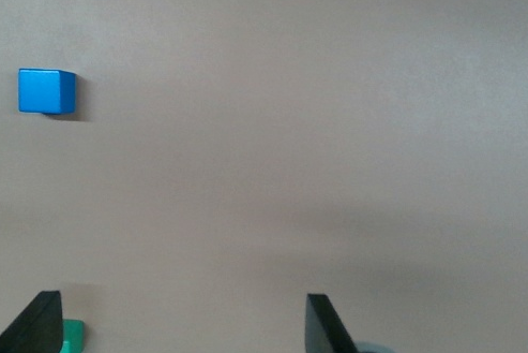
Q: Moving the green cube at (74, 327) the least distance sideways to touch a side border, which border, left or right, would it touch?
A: left
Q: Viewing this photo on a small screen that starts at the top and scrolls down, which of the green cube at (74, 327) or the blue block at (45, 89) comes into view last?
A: the green cube
